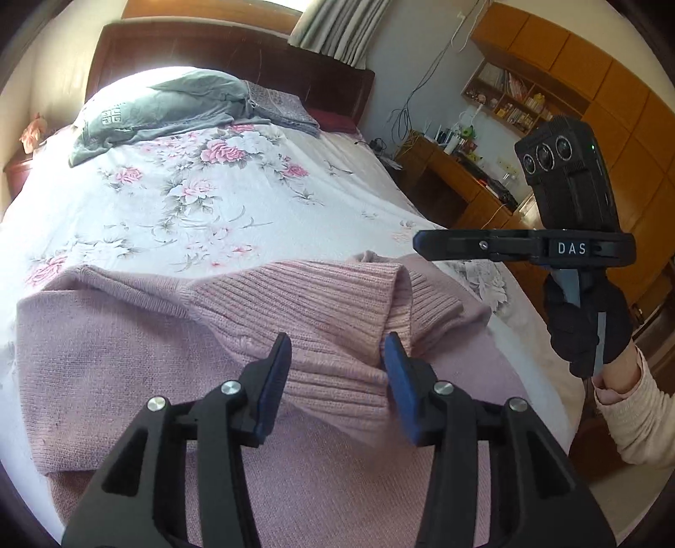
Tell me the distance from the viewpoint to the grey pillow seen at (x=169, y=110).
26.1 in from the camera.
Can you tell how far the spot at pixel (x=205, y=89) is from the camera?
Around 29.5 in.
